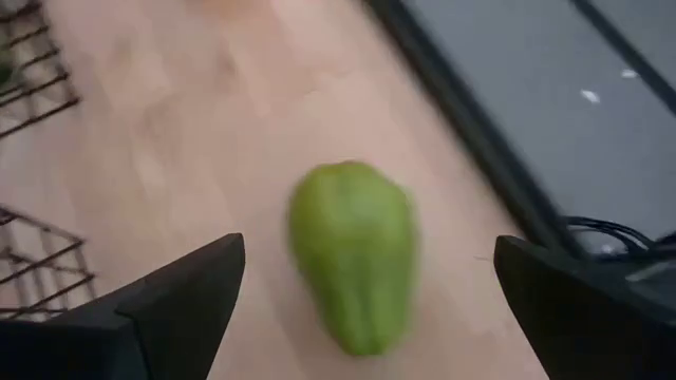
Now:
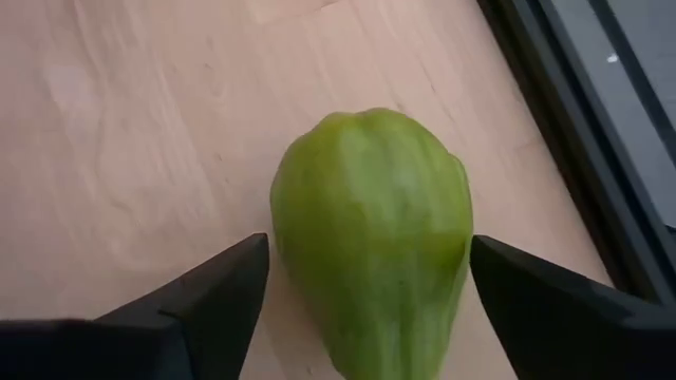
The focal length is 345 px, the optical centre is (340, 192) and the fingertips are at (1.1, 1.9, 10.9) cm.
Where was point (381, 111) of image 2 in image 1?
[349, 162]
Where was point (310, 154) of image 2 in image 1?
[304, 193]
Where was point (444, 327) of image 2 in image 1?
[399, 299]
